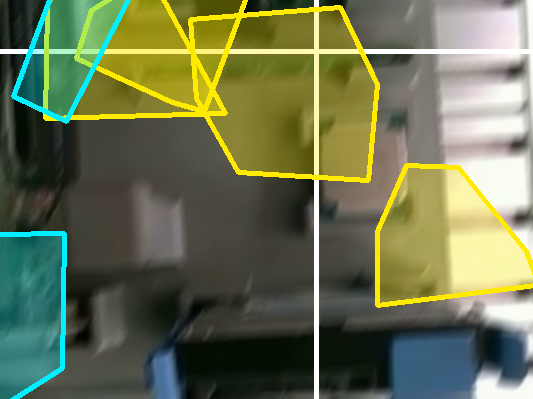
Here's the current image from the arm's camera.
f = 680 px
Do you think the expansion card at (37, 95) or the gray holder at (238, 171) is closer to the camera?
The expansion card
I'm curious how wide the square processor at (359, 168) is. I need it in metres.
Approximately 0.044 m
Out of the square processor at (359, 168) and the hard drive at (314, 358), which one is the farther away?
The square processor
